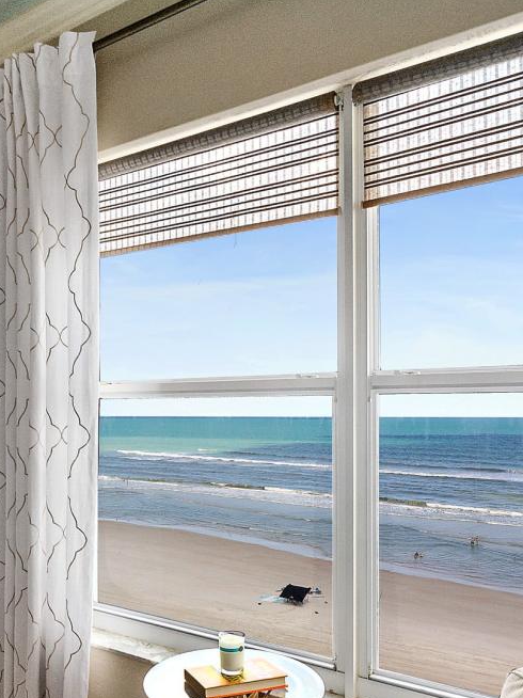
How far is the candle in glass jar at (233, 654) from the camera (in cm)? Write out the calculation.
Edge pixels: (231, 631), (231, 677)
Actual size ≈ 11.4 cm
Size in pixels = 677 − 631 = 46 px
Focal length ≈ 660 px
Distance = focal length × actual size / size in pixels = 660 × 11.4 / 46 = 163.6 cm
